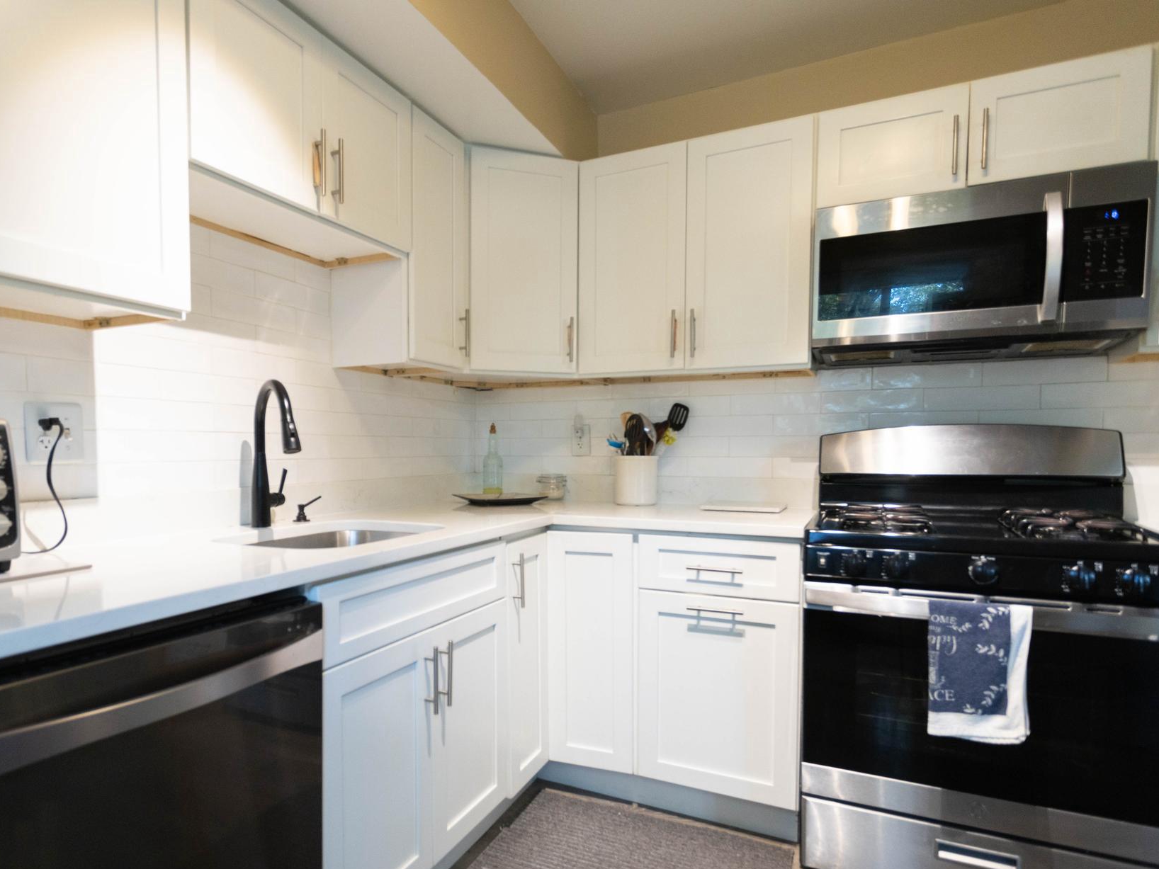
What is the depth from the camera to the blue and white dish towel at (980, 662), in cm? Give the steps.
Opposite edges: (981, 601), (981, 743)
Physical size parallel to the image plane ≈ 34.1 cm
Size in pixels = 743 - 601 = 142 px
Focal length ≈ 660 px
Depth = focal length · physical size / size in pixels = 660 · 34.1 / 142 = 158.5 cm
